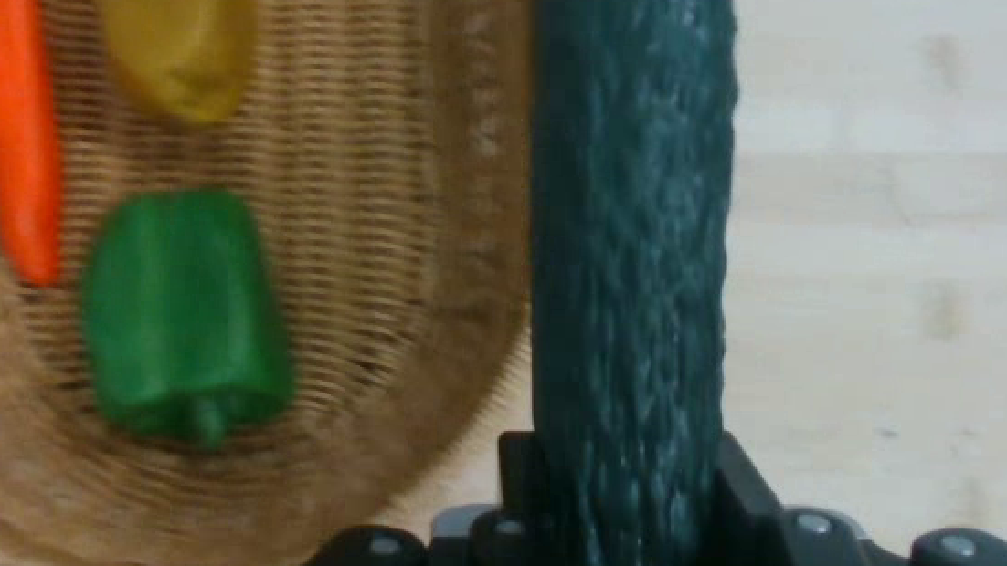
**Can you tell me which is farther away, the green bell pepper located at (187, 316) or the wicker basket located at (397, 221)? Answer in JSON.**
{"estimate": "wicker basket"}

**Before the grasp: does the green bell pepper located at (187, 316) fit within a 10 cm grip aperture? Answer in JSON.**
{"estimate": true}

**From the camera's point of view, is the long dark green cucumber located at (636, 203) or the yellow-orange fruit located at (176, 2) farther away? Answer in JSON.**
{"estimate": "yellow-orange fruit"}

